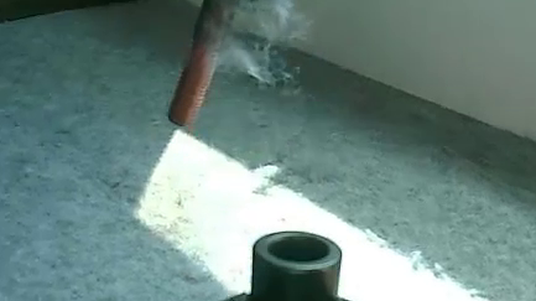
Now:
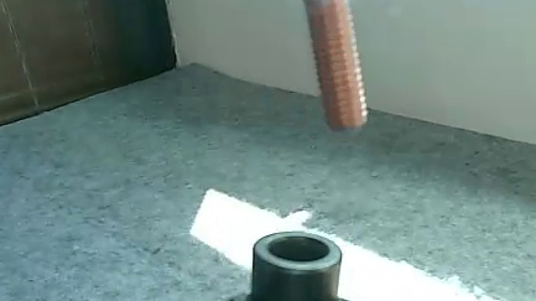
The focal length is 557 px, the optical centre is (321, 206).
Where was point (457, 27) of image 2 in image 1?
[451, 1]
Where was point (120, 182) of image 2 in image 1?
[82, 108]
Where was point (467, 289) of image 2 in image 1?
[427, 264]
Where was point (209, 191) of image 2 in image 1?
[177, 131]
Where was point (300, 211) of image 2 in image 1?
[270, 165]
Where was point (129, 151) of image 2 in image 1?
[94, 77]
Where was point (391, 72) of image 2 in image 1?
[378, 37]
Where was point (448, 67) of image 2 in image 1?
[436, 41]
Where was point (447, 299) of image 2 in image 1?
[407, 272]
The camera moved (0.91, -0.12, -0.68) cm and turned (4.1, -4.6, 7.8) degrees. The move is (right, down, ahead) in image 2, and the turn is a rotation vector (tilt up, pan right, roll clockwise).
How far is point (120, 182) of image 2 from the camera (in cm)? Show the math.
Match in image 1: (82, 108)
Lens distortion: small
With the camera's turn undone = (82, 108) rotated by (-4.1, 4.6, -7.8) degrees = (127, 180)
Shift in x = 127 - 120 = 7 px, too small to triangulate
Depth by eye ≈ 47.6 cm
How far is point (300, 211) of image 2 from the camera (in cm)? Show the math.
Match in image 1: (270, 165)
Lens distortion: small
With the camera's turn undone = (270, 165) rotated by (-4.1, 4.6, -7.8) degrees = (312, 209)
Shift in x = 312 - 300 = 12 px
Pixels from centre = 312 - 321 = -9 px
Depth = (focal length · move right - pixels from centre · move ahead) / shift = (557 · 0.91 - (-9) · (-0.68)) / 12 = (506.87 - 6.12) / 12 = 500.75 / 12 = 41.7 cm
